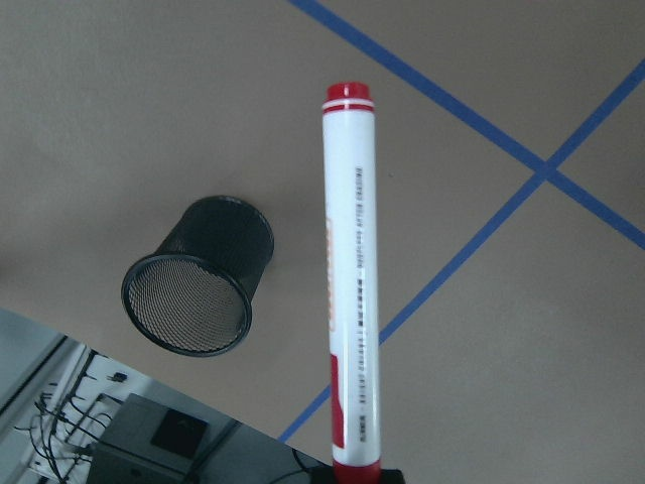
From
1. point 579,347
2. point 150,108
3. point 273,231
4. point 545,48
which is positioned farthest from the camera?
point 579,347

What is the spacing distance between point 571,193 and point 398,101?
5.95 inches

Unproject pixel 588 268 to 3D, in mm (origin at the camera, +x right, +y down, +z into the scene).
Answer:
(220, 21, 388)

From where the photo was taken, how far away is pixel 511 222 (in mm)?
374

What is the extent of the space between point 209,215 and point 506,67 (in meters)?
0.238

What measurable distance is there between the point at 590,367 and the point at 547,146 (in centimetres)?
23.1

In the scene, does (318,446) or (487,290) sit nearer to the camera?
(487,290)

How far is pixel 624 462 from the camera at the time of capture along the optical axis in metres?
0.504

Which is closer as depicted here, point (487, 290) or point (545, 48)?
point (545, 48)

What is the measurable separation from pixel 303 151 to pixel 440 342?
22.4cm

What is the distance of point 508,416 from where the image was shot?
1.594ft

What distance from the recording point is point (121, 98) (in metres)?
0.356

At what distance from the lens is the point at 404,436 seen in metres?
0.519

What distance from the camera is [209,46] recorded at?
33.0cm

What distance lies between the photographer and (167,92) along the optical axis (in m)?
0.350

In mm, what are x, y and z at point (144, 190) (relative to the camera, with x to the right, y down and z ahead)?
(-150, -46, 395)

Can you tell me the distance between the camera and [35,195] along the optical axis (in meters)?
0.410

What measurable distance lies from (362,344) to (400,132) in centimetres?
25.3

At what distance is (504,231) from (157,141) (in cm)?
28.7

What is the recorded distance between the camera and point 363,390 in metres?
0.124

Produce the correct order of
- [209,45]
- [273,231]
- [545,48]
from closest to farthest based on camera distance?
[545,48], [209,45], [273,231]

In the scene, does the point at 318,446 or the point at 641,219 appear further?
the point at 318,446

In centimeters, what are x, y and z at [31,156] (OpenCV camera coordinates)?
(-24.4, -7.3, 39.1)
